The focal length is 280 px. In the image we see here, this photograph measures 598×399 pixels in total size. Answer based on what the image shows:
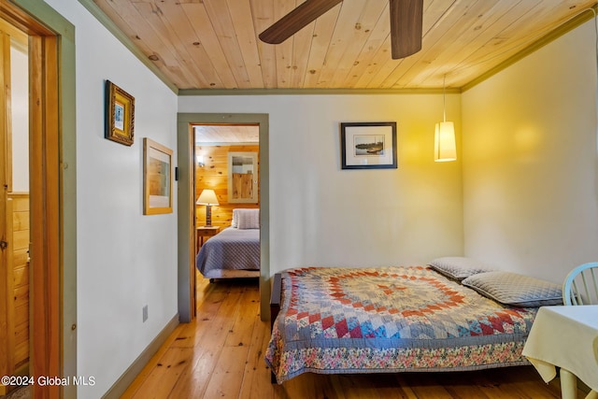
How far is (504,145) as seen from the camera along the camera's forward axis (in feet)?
7.59

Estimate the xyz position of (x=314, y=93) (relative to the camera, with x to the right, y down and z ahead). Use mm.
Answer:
(156, -1067, 2822)

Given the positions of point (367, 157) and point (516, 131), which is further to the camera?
point (367, 157)

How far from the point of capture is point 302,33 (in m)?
1.81

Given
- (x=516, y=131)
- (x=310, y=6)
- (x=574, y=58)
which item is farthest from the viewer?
(x=516, y=131)

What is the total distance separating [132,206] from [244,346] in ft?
4.59

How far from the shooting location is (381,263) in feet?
9.31

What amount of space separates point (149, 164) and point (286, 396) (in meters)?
1.85

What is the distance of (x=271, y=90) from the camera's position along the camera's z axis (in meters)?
2.80

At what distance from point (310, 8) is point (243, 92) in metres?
1.81

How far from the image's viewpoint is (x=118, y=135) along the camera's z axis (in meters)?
1.68

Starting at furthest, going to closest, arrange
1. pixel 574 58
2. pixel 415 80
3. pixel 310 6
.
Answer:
1. pixel 415 80
2. pixel 574 58
3. pixel 310 6

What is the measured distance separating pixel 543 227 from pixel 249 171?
4709mm

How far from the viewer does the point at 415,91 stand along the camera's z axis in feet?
9.32

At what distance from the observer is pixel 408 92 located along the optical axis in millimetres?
2842

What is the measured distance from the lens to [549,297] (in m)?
1.74

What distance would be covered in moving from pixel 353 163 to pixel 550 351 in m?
2.05

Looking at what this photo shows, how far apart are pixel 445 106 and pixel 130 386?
11.6ft

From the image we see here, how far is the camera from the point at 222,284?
12.9 ft

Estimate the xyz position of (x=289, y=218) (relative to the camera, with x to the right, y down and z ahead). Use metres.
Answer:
(-0.10, 0.19, 2.81)

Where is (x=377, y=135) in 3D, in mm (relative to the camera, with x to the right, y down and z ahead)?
(799, -643, 2828)

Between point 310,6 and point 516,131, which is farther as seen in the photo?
point 516,131
